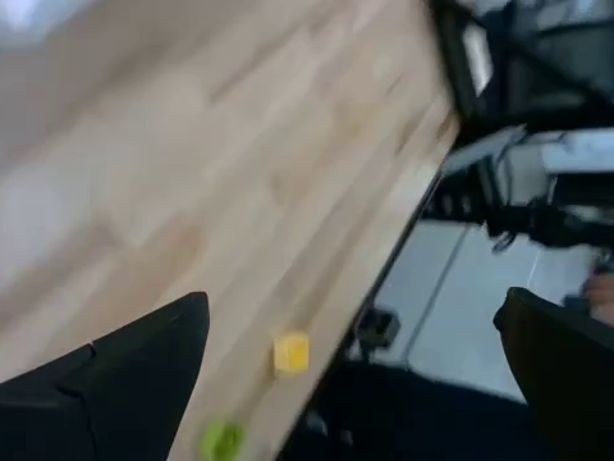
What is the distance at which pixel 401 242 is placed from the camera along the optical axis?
616mm

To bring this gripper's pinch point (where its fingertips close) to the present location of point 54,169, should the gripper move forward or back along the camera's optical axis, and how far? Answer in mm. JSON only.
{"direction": "forward", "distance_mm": 162}

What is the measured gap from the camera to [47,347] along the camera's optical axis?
0.905ft

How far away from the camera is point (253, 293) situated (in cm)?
40.7

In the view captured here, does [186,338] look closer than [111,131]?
Yes

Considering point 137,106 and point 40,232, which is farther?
point 137,106

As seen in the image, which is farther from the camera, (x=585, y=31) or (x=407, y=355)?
(x=407, y=355)

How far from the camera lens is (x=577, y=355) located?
7.6 cm

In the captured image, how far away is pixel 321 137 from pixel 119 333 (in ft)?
1.343

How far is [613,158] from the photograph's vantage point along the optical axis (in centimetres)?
364.2

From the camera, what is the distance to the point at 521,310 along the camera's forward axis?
93 millimetres

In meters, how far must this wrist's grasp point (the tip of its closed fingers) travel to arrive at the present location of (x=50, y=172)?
0.247

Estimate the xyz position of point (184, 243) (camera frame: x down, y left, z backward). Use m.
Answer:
(0.011, 0.101, -0.346)

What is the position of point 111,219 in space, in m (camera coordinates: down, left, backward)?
(-0.008, 0.141, -0.301)

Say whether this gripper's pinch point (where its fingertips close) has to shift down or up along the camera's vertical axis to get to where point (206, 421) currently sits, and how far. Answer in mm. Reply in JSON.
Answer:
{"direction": "down", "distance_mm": 154}

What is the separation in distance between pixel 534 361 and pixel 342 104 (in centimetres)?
43.7

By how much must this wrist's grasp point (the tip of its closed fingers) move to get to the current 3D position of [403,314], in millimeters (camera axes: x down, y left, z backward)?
(456, -536, -2228)

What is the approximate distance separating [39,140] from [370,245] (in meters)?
0.393

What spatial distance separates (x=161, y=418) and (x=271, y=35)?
15.37 inches

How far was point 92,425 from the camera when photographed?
0.062 metres

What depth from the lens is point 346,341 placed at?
1.731 feet

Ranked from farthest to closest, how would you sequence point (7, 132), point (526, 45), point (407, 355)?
point (407, 355) → point (526, 45) → point (7, 132)

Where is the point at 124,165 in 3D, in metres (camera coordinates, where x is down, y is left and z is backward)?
(-0.047, 0.133, -0.305)

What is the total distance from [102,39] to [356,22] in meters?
0.314

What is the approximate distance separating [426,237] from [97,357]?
8.298 ft

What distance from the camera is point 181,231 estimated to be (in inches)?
13.51

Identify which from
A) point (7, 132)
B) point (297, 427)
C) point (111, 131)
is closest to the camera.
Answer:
point (7, 132)
